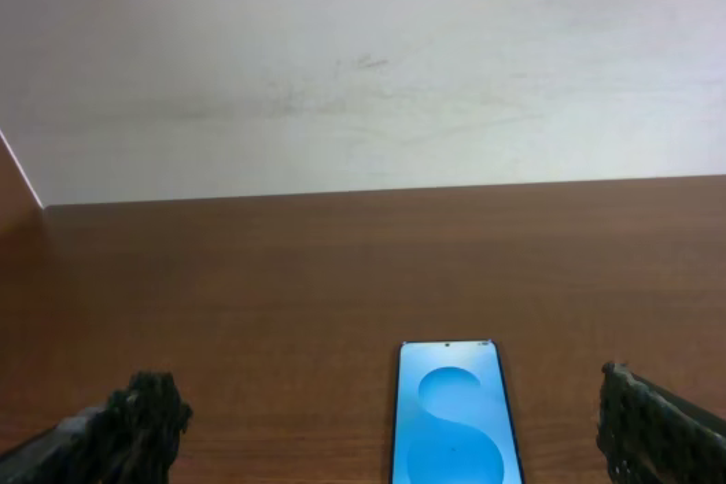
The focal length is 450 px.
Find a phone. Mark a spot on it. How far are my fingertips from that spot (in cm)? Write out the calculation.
Where the fingertips would meet: at (389, 395), depth ≈ 9.5 cm
Phone: at (454, 443), depth ≈ 27.0 cm
Forward = object depth - fingertip depth = 27.0 - 9.5 = 17.5 cm
Right of the fingertips ≈ 3.8 cm
Down from the fingertips ≈ 9.1 cm
Distance = sqrt(forward^2 + right^2 + down^2) = sqrt(17.5^2 + 3.8^2 + 9.1^2) = 20.1 cm
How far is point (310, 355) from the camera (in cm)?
35.2
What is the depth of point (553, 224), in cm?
51.3
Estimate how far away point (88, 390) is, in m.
0.336
